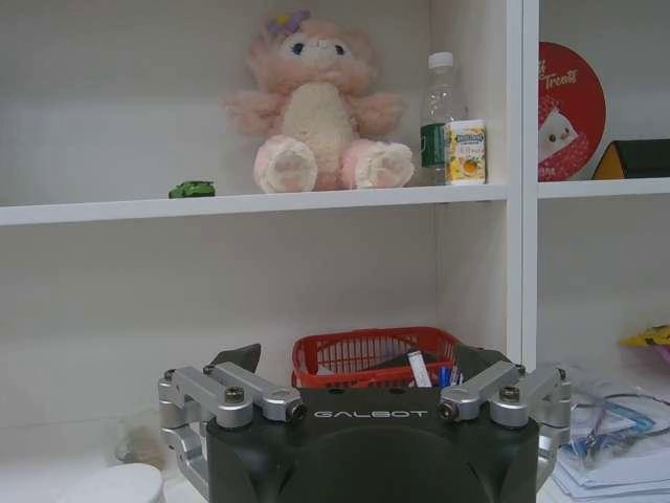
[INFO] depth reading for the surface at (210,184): 20.5 in
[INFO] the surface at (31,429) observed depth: 26.1 in
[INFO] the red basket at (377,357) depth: 28.1 in
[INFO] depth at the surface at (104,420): 26.7 in
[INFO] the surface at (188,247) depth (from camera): 26.5 in
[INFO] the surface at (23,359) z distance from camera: 26.1 in
